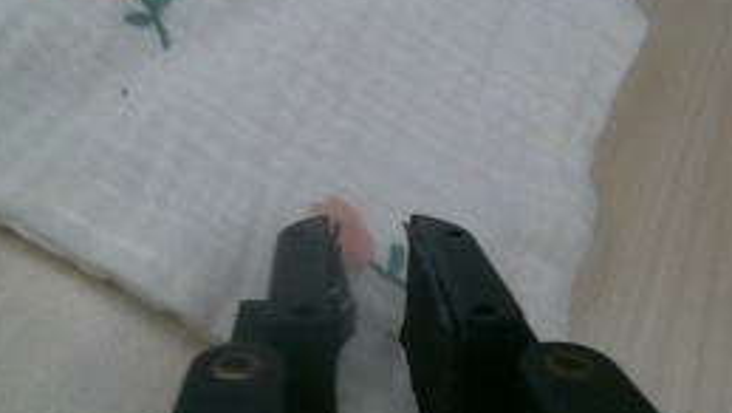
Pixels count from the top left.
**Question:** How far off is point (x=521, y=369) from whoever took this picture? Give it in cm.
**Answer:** 6.9 cm from the camera.

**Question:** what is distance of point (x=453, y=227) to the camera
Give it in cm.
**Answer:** Somewhere near 9.6 cm.

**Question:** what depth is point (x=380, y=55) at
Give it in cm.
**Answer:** Depth: 14.7 cm.

